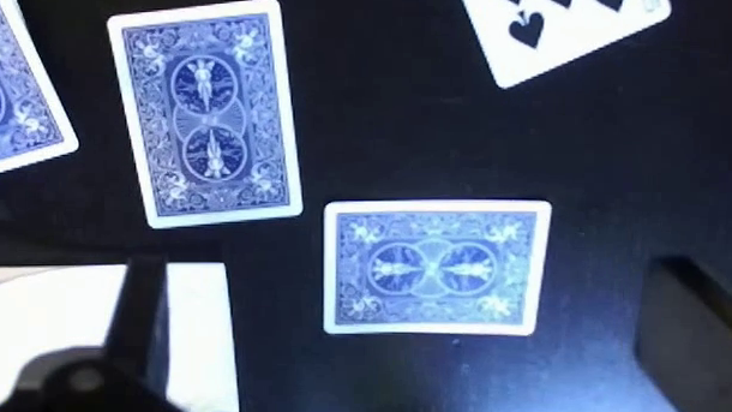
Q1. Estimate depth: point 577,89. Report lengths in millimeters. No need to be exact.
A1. 344

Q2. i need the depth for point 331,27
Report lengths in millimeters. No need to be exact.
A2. 327

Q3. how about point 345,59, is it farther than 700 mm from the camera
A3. nope

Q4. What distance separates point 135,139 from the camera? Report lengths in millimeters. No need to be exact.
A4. 343

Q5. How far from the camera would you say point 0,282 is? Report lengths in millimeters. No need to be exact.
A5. 361

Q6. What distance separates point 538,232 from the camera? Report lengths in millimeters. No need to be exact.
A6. 372

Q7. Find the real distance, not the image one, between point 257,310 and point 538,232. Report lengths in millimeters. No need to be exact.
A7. 123

